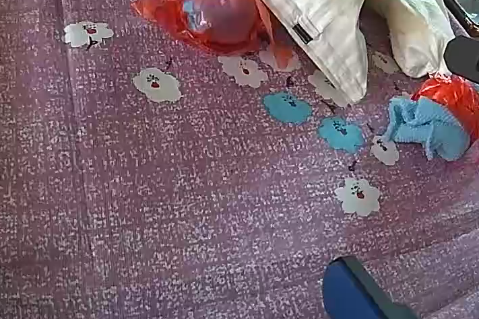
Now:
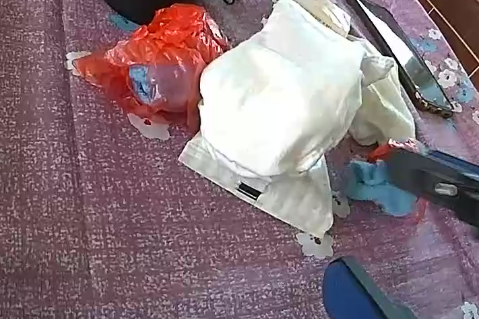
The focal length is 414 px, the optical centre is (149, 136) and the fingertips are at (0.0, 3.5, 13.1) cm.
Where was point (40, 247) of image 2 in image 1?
[36, 233]
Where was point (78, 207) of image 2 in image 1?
[77, 186]
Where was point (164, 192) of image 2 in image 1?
[174, 159]
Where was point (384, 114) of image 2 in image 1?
[433, 40]
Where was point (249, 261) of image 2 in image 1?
[277, 226]
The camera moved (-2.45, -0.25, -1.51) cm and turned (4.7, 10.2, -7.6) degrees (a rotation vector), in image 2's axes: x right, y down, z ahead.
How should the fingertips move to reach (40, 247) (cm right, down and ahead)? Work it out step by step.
Same point in image 1: (36, 233)
Lens distortion: small
Corrected for the turn = (36, 233) rotated by (-4.7, -10.2, 7.6) degrees = (-67, 255)
Shift in x = -67 - 40 = -107 px
Pixels from centre = -67 - 149 = -216 px
Depth = (focal length * move right - pixels from centre * move ahead) / shift = (414 * (-2.45) - (-216) * (-1.51)) / (-107) = (-1014.3 - 326.16) / (-107) = -1340.46 / (-107) = 12.5 cm
Right of the camera ≈ -3.5 cm
Down from the camera ≈ 3.5 cm
Offset = (right, down, depth) - fingertips = (-3.5, 3.5, 12.5) - (0.0, 3.5, 13.1) = (-3.5, 0.0, -0.6) cm
Between the fingers? maybe
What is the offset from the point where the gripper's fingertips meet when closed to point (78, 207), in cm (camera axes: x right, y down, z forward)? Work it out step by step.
Same point in image 1: (77, 186)
Lens distortion: small
Corrected for the turn = (77, 186) rotated by (-4.7, -10.2, 7.6) degrees = (-12, 209)
Shift in x = -12 - 78 = -90 px
Pixels from centre = -12 - 149 = -161 px
Depth = (focal length * move right - pixels from centre * move ahead) / shift = (414 * (-2.45) - (-161) * (-1.51)) / (-90) = (-1014.3 - 243.11) / (-90) = -1257.41 / (-90) = 14.0 cm
Right of the camera = (x - centre x) * depth / focal length = (78 - 149) * 14.0 / 414 = -2.4 cm
Down from the camera = (y - centre y) * depth / focal length = (207 - 136) * 14.0 / 414 = 2.4 cm
Offset = (right, down, depth) - fingertips = (-2.4, 2.4, 14.0) - (0.0, 3.5, 13.1) = (-2.4, -1.1, 0.9) cm
Between the fingers? maybe
